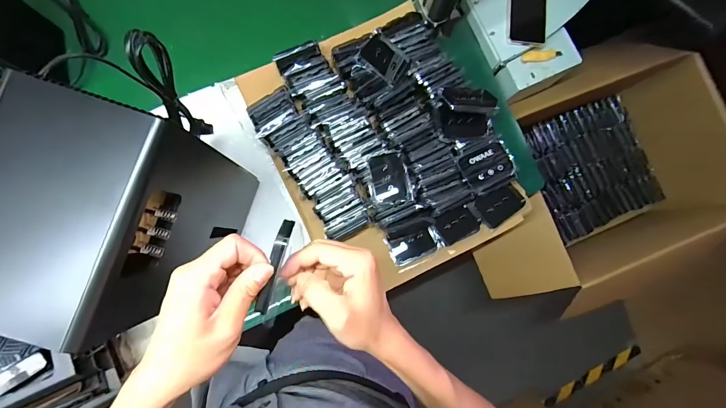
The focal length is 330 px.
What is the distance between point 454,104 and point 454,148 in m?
0.08

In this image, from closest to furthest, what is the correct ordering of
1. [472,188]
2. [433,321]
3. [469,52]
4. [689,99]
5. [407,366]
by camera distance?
[407,366], [472,188], [469,52], [689,99], [433,321]

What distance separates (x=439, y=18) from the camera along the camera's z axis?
612 millimetres

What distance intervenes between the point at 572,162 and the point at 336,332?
977mm

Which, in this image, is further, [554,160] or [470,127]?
[554,160]

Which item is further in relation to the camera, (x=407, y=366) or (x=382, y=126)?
(x=382, y=126)

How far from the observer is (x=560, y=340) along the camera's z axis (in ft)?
4.58

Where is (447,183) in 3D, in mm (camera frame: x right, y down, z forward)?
(149, -36, 580)

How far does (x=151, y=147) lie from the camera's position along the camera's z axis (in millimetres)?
279

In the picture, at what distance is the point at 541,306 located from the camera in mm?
1360

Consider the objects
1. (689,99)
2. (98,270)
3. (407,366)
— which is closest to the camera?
(98,270)

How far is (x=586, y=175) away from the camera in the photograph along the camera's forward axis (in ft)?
3.16

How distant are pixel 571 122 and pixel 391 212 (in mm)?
747

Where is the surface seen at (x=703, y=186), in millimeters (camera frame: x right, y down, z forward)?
(879, -45, 845)

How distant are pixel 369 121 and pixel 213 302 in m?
0.42

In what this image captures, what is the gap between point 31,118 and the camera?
0.29 metres

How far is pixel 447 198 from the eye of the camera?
22.61 inches

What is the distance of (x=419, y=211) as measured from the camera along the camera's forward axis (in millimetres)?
573

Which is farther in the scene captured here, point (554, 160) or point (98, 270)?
point (554, 160)

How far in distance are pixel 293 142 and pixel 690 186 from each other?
1.06 meters

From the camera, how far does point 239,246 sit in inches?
10.96

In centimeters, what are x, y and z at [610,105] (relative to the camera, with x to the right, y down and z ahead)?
(74.4, -29.5, 98.5)

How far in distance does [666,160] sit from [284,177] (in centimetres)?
110.7
